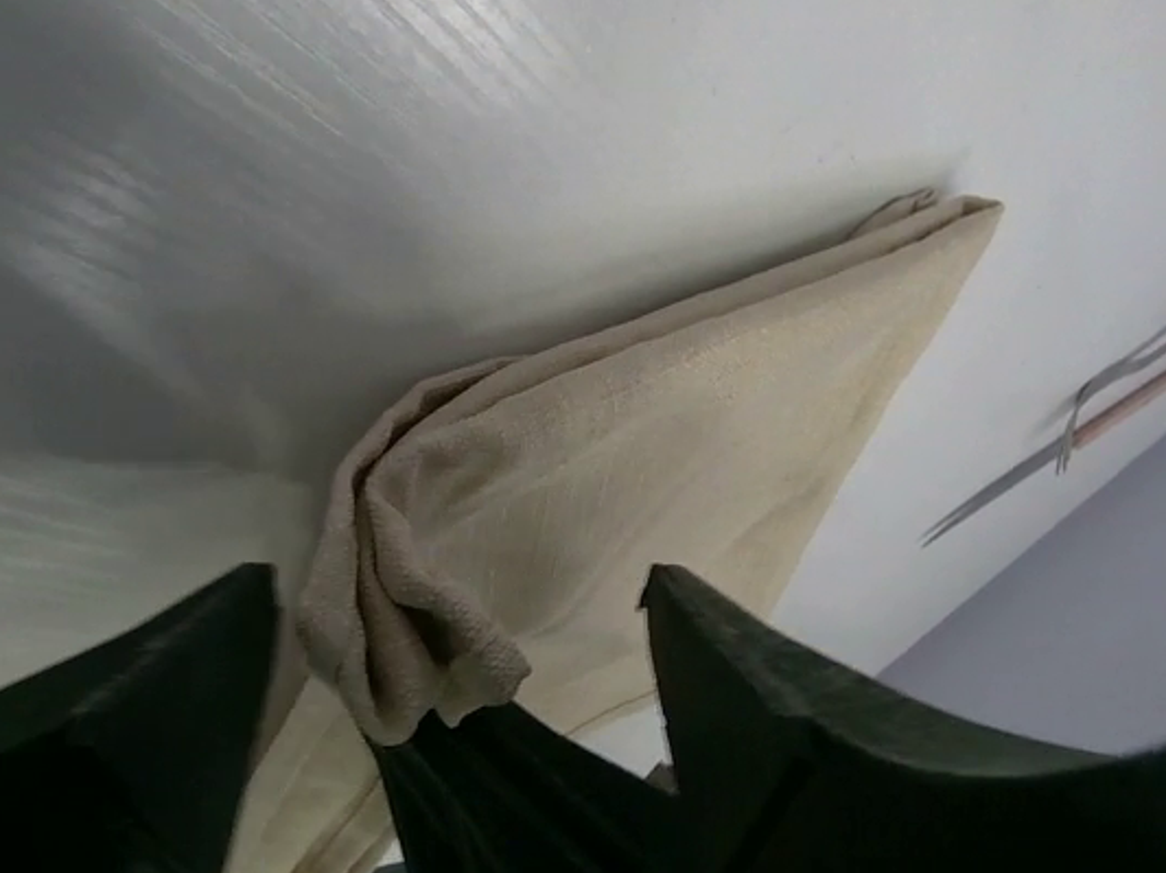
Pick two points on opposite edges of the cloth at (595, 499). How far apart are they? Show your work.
Real size ≈ 22.6 cm
Edges: (291, 712), (997, 221)
Size in the image = √((997 - 291)² + (712 - 221)²) = 860 px
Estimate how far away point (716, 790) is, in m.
0.102
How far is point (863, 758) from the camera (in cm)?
6.5
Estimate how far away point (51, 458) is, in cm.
13.8
